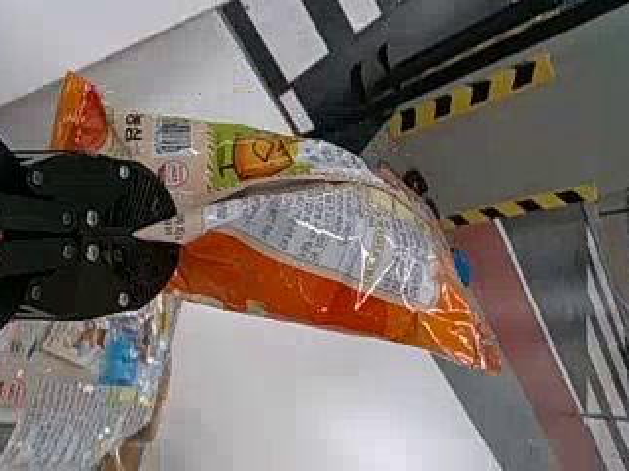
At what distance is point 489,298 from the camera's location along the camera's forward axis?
115.49 inches

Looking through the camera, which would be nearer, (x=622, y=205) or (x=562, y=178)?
(x=562, y=178)

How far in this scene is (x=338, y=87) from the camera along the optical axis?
199.2cm

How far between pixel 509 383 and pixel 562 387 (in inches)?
56.17

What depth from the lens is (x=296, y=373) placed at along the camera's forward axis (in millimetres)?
505

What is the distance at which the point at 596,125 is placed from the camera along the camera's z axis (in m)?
1.820

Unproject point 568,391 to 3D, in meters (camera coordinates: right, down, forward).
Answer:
(2.386, 1.463, 4.020)

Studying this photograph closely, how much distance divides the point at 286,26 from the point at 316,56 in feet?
0.630

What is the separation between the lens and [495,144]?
2060mm

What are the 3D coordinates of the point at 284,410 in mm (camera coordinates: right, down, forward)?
(-33, 197, 481)

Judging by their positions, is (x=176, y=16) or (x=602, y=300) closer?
(x=176, y=16)

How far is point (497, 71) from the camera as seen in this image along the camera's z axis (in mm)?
2050

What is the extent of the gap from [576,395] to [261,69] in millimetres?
4386

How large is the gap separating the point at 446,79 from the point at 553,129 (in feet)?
3.117

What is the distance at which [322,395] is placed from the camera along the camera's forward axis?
0.526 meters

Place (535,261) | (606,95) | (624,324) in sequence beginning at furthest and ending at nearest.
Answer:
1. (624,324)
2. (535,261)
3. (606,95)

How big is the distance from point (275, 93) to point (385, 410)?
132.9cm

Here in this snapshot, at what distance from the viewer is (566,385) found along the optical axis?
3.982 m

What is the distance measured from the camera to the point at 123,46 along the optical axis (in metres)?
0.356

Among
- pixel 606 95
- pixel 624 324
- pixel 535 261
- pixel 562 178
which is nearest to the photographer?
pixel 606 95

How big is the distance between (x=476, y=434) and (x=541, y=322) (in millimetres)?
3413

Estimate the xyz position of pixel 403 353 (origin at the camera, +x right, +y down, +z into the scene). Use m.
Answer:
(0.137, 0.184, 0.666)

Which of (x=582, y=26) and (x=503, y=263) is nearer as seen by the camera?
(x=582, y=26)
